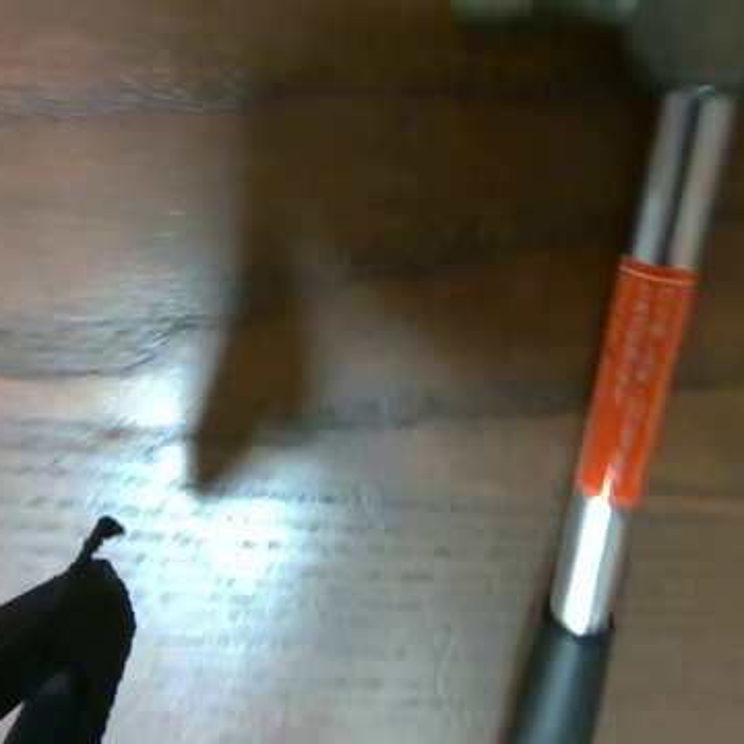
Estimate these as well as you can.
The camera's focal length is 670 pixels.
planar TCP move to the hammer - right by 2.9 centimeters, then up by 7.3 centimeters
remaining fingertip advance to the hammer - 1.0 centimeters
